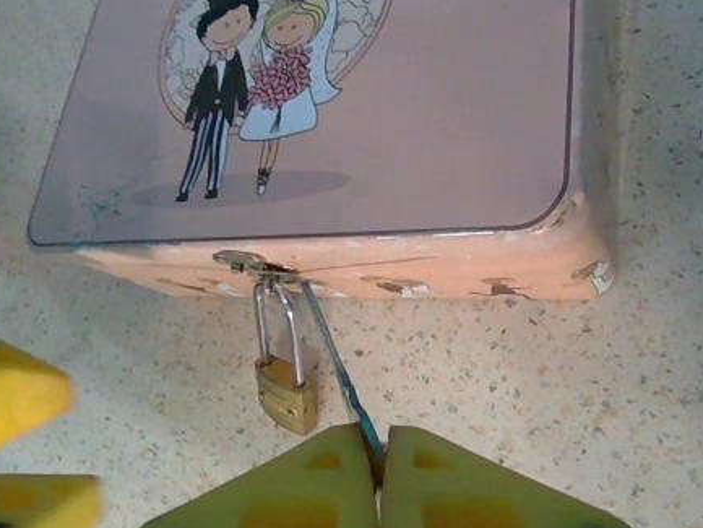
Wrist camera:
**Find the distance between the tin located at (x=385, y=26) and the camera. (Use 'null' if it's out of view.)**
221 mm

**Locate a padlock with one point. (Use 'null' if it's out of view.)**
(x=286, y=392)

